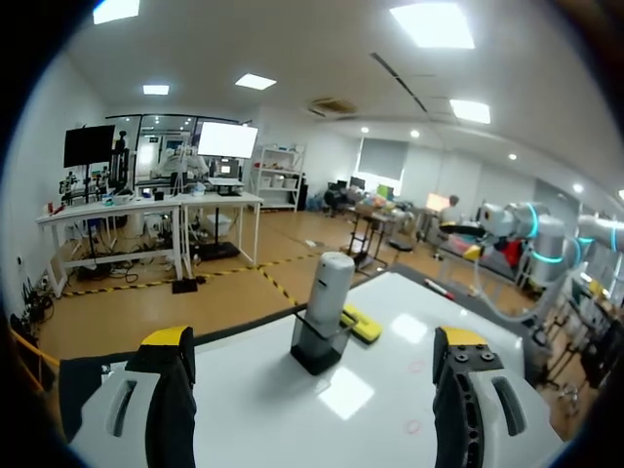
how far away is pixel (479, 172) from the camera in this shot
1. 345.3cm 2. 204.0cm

1

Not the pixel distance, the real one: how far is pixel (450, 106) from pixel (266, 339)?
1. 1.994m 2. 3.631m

2

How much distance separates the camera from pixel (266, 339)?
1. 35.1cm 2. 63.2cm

1

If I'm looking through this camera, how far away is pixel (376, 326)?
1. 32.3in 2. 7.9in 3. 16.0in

3

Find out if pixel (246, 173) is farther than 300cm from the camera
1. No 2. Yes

2

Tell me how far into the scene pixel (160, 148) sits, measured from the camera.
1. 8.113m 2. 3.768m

2

